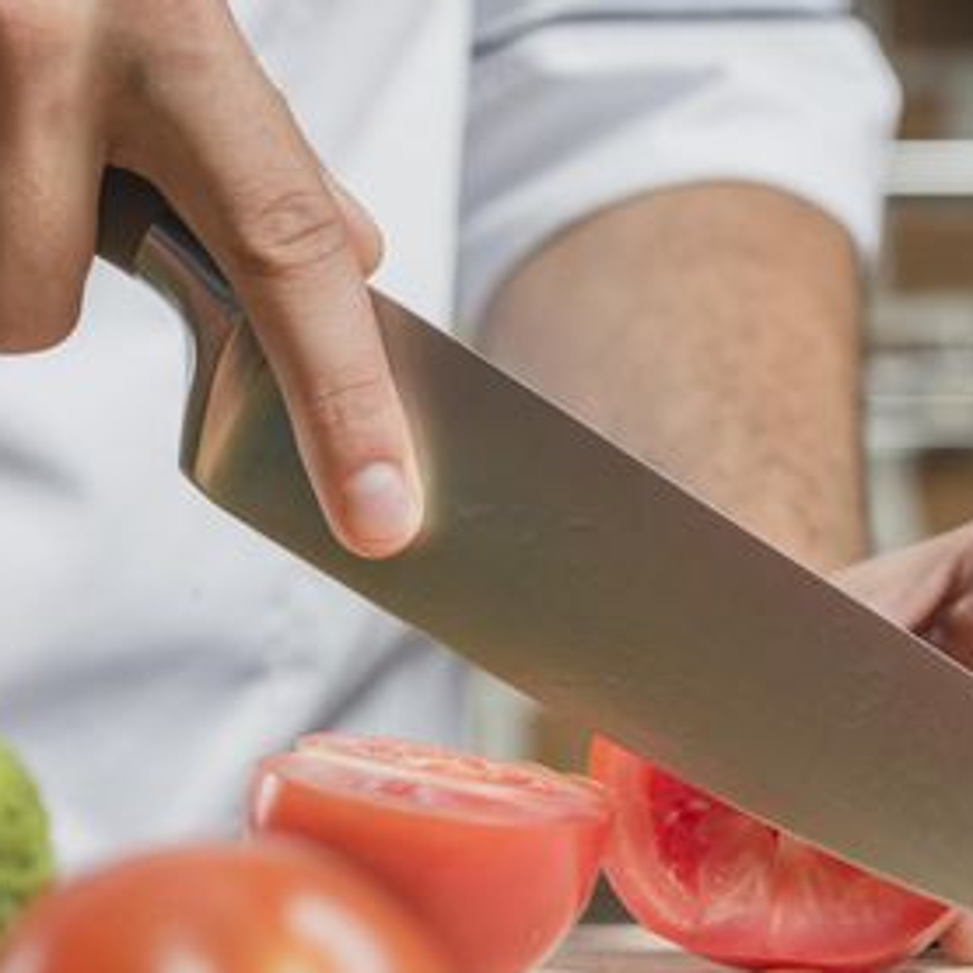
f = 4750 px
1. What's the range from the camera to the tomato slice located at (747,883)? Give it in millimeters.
813 mm.
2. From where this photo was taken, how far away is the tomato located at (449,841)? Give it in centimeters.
75.4 cm.
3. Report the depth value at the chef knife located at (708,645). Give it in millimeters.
784 mm.
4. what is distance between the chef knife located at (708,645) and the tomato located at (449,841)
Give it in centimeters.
6.0 cm.
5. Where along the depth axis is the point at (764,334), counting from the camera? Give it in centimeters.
100.5 cm.
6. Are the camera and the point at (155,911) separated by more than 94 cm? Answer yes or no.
No.
